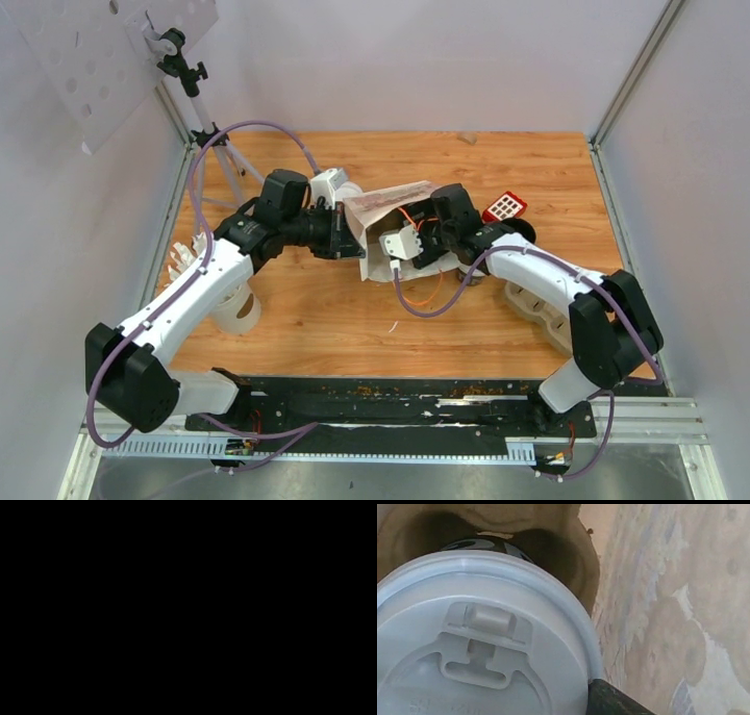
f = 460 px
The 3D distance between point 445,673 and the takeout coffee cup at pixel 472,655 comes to 1.0 cm.
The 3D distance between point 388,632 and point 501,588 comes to 3.5 cm.
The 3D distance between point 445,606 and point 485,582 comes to 1.4 cm.
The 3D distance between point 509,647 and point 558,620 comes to 1.7 cm.
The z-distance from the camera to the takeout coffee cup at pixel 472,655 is 13.0 cm.
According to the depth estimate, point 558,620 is 13.6 cm from the camera.
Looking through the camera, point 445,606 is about 12.3 cm away.
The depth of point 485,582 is 13.0 cm.
